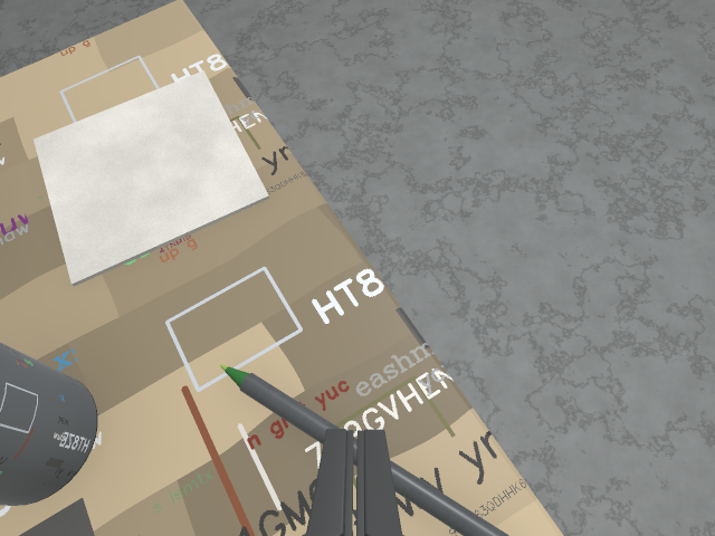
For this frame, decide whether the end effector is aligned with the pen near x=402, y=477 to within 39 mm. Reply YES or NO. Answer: NO
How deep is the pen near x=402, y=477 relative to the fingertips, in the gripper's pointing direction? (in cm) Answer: 5.7 cm
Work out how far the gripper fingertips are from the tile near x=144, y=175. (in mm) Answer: 225 mm
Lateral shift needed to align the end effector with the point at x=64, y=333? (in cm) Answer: left by 13.6 cm
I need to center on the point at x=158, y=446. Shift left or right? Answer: left
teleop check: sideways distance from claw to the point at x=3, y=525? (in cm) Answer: left by 14.0 cm
